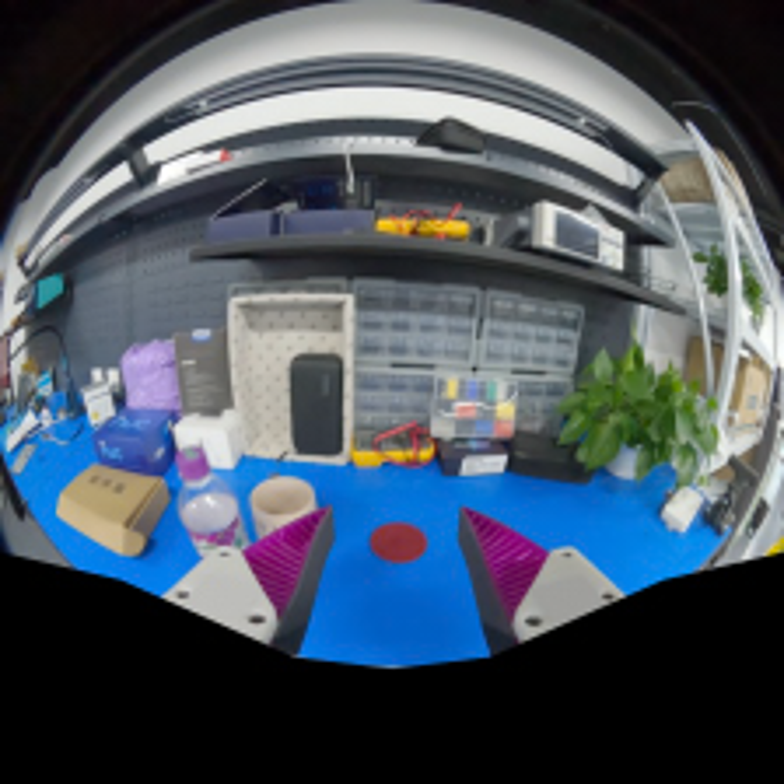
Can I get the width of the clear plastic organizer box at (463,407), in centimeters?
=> About 12.3 centimetres.
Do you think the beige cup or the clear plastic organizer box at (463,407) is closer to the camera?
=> The beige cup, I think.
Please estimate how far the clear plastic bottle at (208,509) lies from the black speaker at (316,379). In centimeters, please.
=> Close to 38.1 centimetres.
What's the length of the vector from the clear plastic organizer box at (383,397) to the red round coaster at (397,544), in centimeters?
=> 34.9 centimetres
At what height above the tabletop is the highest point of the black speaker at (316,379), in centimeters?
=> Its top is 22.5 centimetres up.
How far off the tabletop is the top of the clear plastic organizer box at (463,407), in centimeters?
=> Its top is 17.5 centimetres up.
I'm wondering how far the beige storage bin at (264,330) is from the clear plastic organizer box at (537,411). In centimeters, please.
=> About 68.0 centimetres, straight-line.
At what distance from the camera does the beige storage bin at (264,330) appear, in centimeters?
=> 61.1 centimetres or so.
